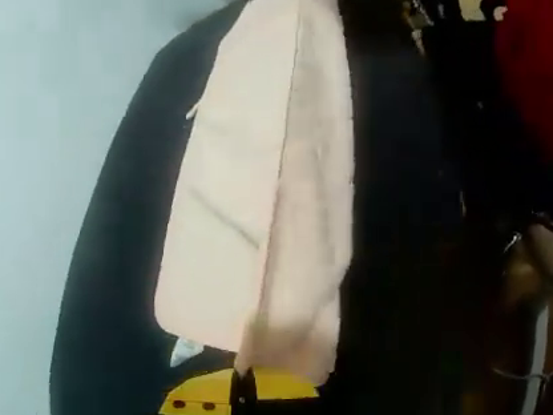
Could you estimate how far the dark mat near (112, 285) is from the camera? 0.370 meters
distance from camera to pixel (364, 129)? 0.262 meters
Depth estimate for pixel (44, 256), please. 0.454 meters
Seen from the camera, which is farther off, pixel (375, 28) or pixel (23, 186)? pixel (23, 186)
